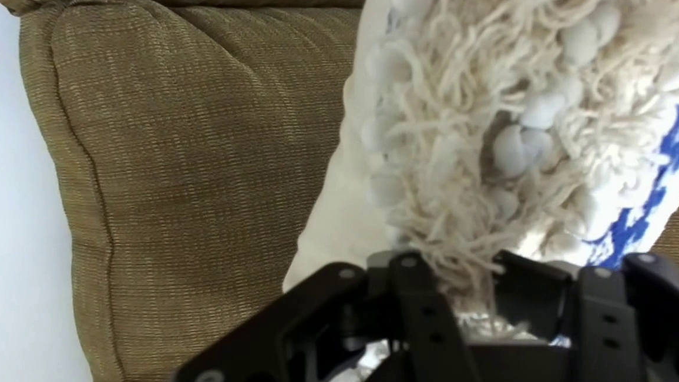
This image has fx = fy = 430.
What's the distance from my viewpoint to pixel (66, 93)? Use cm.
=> About 39.5 cm from the camera.
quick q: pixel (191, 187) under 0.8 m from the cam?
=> Yes.
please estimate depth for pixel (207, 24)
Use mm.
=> I'd say 432 mm.
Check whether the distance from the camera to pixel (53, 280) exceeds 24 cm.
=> Yes.
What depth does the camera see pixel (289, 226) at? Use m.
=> Somewhere near 0.446 m.
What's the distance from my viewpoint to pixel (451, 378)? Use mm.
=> That's 74 mm.
